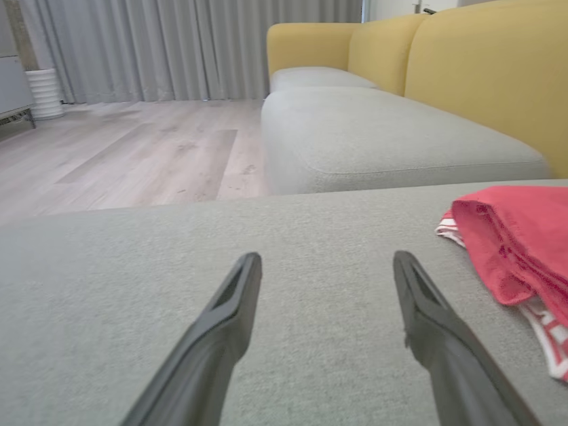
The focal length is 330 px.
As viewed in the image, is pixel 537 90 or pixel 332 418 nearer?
pixel 332 418

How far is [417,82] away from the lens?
1.389 metres

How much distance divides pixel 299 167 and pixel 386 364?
0.527 m

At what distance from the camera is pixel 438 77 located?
1217 mm

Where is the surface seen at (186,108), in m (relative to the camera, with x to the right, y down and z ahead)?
(-0.832, -0.901, 3.062)

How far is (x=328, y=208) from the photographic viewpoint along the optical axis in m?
0.362

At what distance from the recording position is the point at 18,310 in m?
0.244

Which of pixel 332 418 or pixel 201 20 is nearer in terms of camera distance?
pixel 332 418

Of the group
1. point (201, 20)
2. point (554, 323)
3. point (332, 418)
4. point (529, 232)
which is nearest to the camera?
point (332, 418)

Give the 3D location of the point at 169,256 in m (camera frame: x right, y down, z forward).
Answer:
(-0.095, 0.037, 0.290)

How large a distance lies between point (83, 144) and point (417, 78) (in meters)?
1.881

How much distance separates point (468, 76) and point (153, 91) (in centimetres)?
311.9

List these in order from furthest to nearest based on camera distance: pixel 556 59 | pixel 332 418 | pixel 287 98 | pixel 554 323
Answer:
pixel 287 98, pixel 556 59, pixel 554 323, pixel 332 418

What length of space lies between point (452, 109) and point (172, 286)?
116.7 cm

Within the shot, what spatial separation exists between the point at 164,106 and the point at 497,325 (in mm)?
3395

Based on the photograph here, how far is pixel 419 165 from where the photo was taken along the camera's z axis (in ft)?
1.980

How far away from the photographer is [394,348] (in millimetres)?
183

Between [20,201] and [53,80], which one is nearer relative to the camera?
[20,201]

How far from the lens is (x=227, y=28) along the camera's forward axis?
3.235 metres

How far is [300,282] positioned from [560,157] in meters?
0.746

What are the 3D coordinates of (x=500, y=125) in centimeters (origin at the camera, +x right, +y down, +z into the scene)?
(59.3, -24.5, 85.8)

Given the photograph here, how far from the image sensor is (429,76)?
128.6cm

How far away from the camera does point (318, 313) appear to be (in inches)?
8.38
